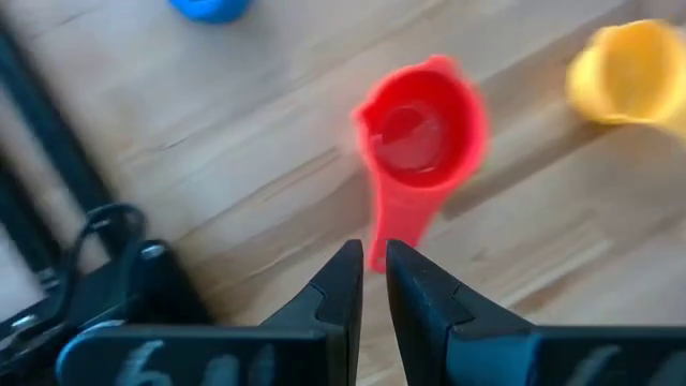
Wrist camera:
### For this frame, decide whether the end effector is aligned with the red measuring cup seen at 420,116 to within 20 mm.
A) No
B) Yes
A) No

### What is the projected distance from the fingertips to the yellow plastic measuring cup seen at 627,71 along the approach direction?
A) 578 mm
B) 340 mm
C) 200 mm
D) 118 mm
C) 200 mm

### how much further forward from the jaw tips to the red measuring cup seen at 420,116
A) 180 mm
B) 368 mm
A) 180 mm

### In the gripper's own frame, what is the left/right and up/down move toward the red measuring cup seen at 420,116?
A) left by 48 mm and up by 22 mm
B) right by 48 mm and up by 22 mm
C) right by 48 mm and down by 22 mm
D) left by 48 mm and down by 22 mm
B) right by 48 mm and up by 22 mm

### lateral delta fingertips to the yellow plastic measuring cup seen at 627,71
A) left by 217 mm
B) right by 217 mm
B) right by 217 mm

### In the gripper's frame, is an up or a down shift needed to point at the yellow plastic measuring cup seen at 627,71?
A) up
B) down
A) up

